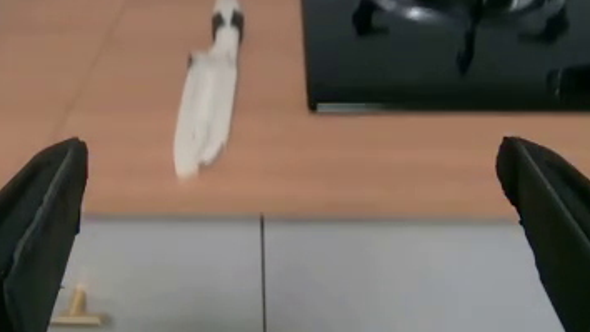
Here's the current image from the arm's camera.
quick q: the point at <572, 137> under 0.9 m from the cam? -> yep
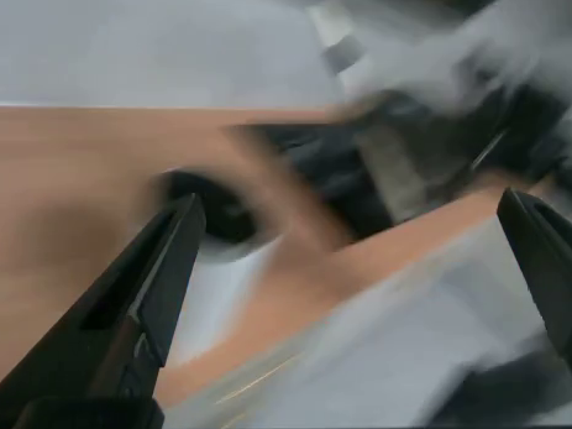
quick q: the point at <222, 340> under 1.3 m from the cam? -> yep
